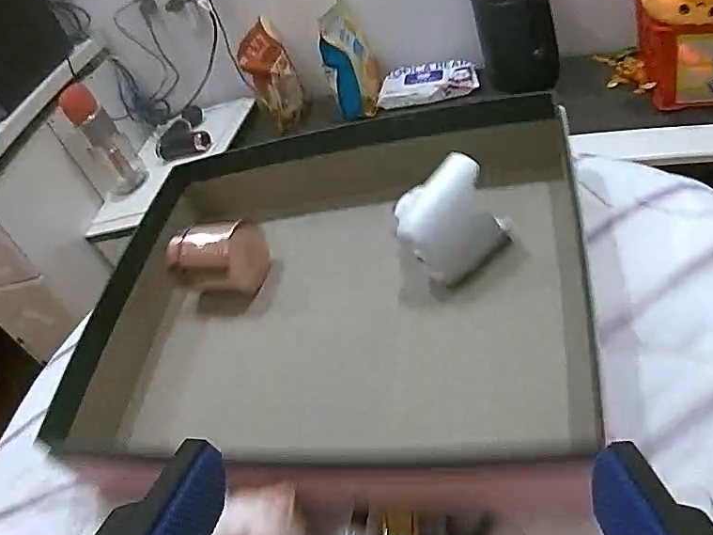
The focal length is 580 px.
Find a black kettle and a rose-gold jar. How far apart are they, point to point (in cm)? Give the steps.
Black kettle: at (512, 13), depth ≈ 87.8 cm
Rose-gold jar: at (209, 255), depth ≈ 34.3 cm
Difference across the image ≈ 54.3 cm
Depth difference = 87.8 − 34.3 = 53.5 cm
Total distance = √(difference across the image² + depth difference²) = √(54.3² + 53.5²) = 76.2 cm
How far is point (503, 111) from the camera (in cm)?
34.4
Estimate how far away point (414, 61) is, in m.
1.127
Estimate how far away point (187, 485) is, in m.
0.095
